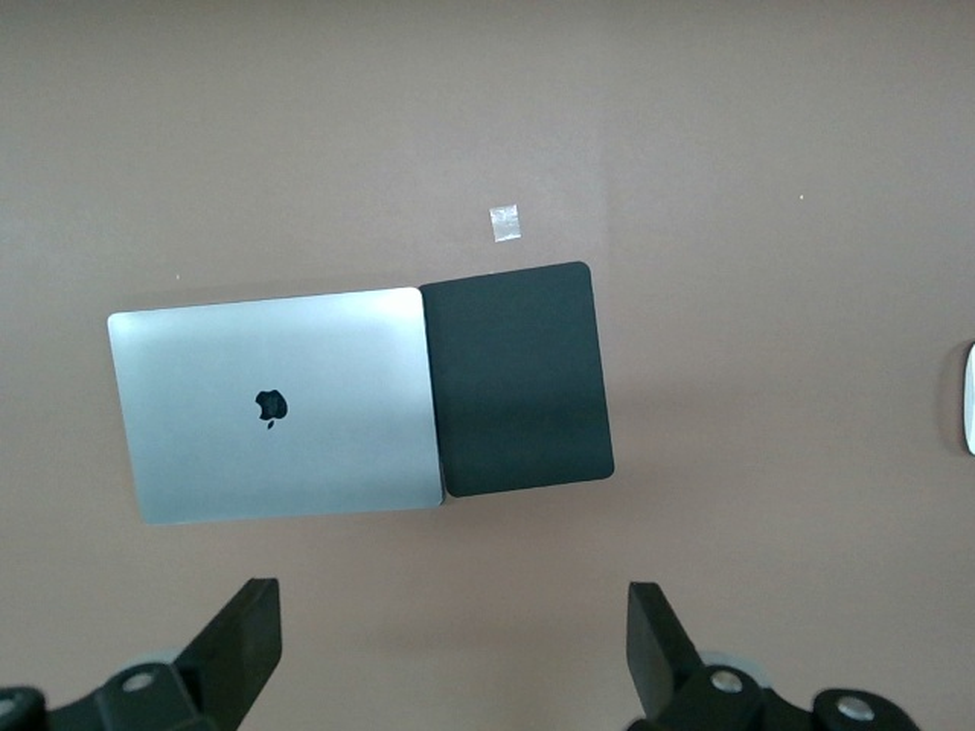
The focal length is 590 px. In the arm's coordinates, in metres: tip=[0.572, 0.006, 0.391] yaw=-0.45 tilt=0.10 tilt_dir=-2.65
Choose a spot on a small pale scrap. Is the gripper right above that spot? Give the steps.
Small pale scrap: pixel (503, 223)
Where the gripper would land: (505, 368)
Offset right in the image ≈ -0.001 m
Offset up in the image ≈ 0.133 m
Image right, in the arm's axes = (cos(yaw), sin(yaw)) = (cos(-0.45), sin(-0.45)) = (0.900, -0.435)
Image up, in the arm's axes = (-sin(yaw), cos(yaw)) = (0.435, 0.900)
Move = offset right × image right + offset up × image up = -0.001 × (0.900, -0.435) + 0.133 × (0.435, 0.900) = (0.057, 0.120) m
Goal = tip + move = (0.572, 0.006) + (0.057, 0.120) = (0.629, 0.126) m
Length of the move = √(0.057² + 0.120²) = 0.133 m
Lined up (within 0.02 m)? 0.133 ≥ 0.02, so no
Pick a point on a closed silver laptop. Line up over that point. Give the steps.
Closed silver laptop: pixel (274, 402)
Where the gripper would land: (505, 368)
Offset right in the image ≈ -0.216 m
Offset up in the image ≈ -0.028 m
Image right, in the arm's axes = (cos(yaw), sin(yaw)) = (cos(-0.45), sin(-0.45)) = (0.900, -0.435)
Image up, in the arm's axes = (-sin(yaw), cos(yaw)) = (0.435, 0.900)
Move = offset right × image right + offset up × image up = -0.216 × (0.900, -0.435) + (-0.028) × (0.435, 0.900) = (-0.207, 0.069) m
Goal = tip + move = (0.572, 0.006) + (-0.207, 0.069) = (0.365, 0.075) m
Length of the move = √((-0.207)² + 0.069²) = 0.218 m
Lined up before the move (within 0.02 m)? 0.218 ≥ 0.02, so no
